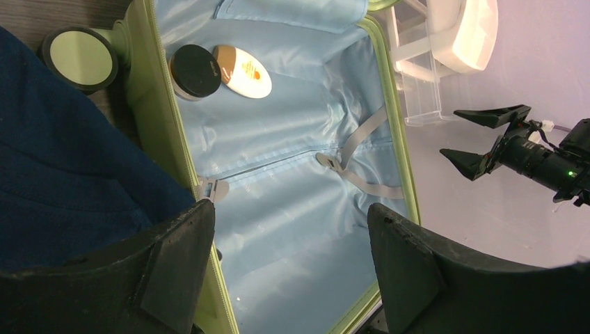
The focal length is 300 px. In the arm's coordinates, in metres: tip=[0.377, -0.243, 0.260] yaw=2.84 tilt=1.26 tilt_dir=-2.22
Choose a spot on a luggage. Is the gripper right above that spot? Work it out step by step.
Luggage: pixel (302, 149)
Spot straight below the gripper: (128, 222)
Offset right in the image ≈ 0.252 m
Offset up in the image ≈ 0.130 m
Image right, in the arm's axes = (cos(yaw), sin(yaw)) = (cos(2.84), sin(2.84)) = (-0.955, 0.297)
Image up, in the arm's axes = (-sin(yaw), cos(yaw)) = (-0.297, -0.955)
Move = offset right · image right + offset up · image up = 0.252 · (-0.955, 0.297) + 0.130 · (-0.297, -0.955) = (-0.279, -0.049) m
Goal = tip + move = (0.377, -0.243) + (-0.279, -0.049) = (0.098, -0.292) m
Length of the move = √((-0.279)² + (-0.049)²) = 0.283 m
Lined up (within 0.02 m)? 0.283 ≥ 0.02, so no
